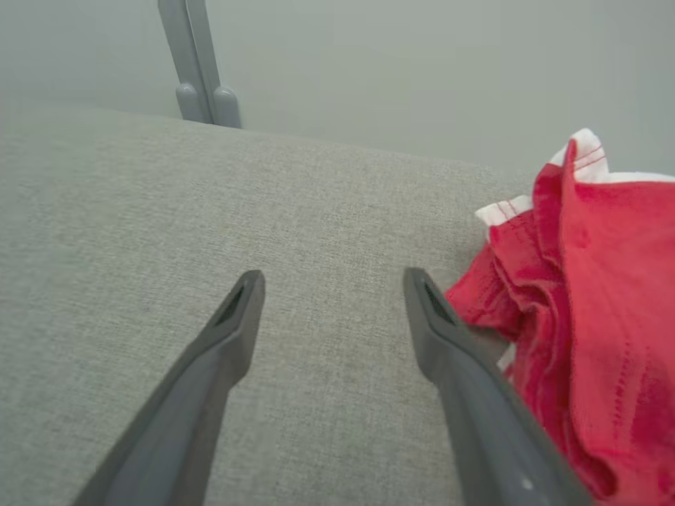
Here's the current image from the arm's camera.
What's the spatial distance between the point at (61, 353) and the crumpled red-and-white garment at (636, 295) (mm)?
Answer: 220
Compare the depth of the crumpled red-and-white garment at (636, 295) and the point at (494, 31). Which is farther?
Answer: point at (494, 31)
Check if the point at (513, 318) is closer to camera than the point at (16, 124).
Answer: Yep
